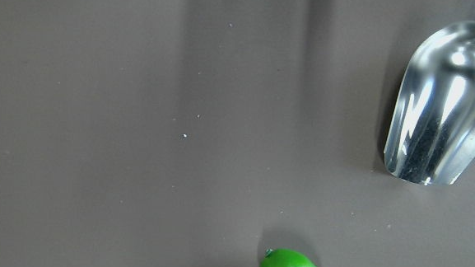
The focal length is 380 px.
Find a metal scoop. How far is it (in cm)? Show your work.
Pixel: (430, 144)
Edges: (429, 37), (429, 184)
Apparent span = 184 − 37 = 147 px
Real span ≈ 13.3 cm
Depth = focal length × real span ÷ apparent span = 380 × 13.3 ÷ 147 = 34.4 cm
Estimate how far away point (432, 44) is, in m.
0.342
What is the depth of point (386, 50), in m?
0.370
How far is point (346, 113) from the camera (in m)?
0.369
